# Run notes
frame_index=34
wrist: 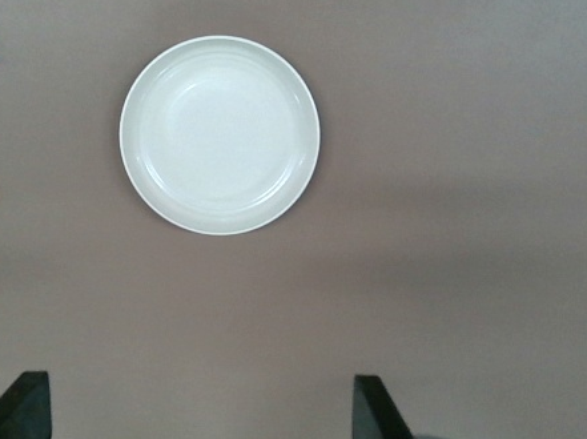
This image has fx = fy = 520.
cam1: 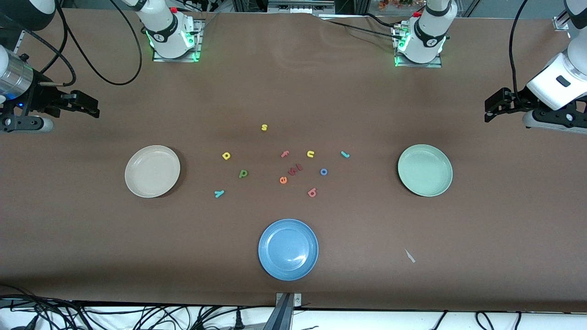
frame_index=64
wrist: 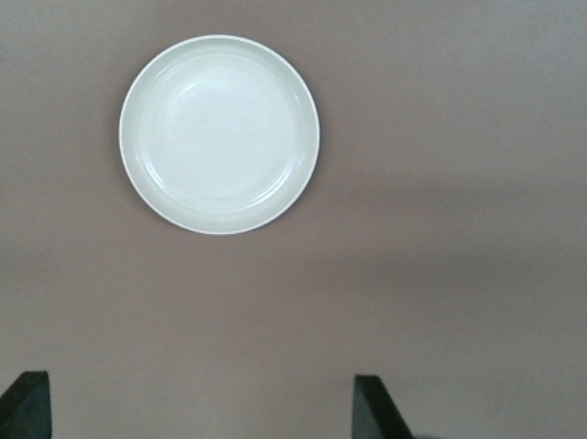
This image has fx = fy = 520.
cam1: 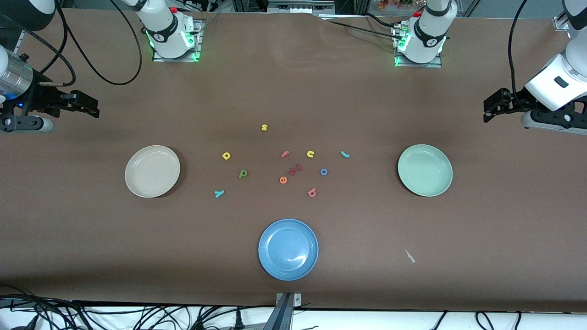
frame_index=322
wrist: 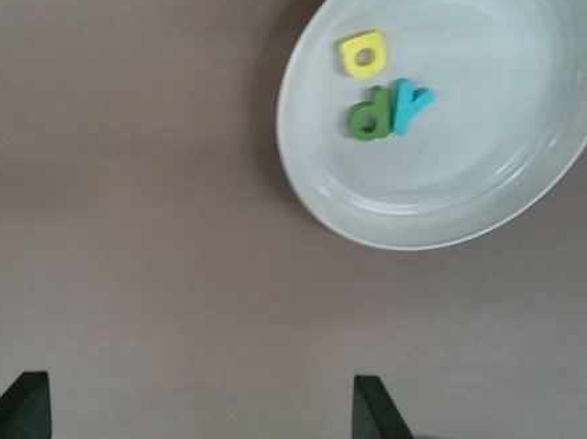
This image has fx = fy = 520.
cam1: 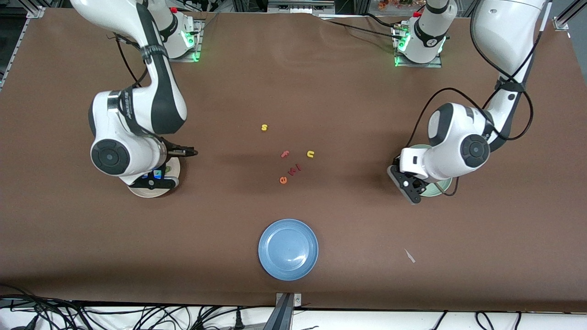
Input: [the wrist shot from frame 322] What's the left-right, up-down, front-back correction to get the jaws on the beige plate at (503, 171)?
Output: 19.0 centimeters right, then 5.7 centimeters up, then 18.7 centimeters forward.
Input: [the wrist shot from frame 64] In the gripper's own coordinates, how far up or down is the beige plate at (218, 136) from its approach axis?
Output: 8.1 centimeters up.
